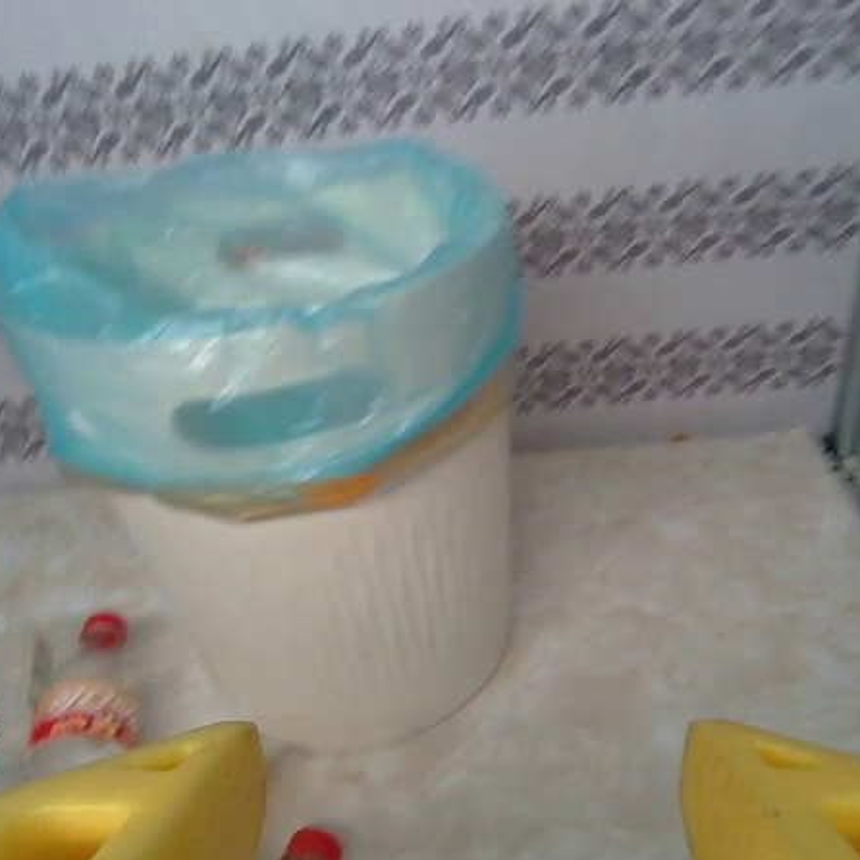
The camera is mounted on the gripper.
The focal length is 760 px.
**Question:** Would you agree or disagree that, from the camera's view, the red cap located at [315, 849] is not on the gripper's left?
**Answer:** disagree

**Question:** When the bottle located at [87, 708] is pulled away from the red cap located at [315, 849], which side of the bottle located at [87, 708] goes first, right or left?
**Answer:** left

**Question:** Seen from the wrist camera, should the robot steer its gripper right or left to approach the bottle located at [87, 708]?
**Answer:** left

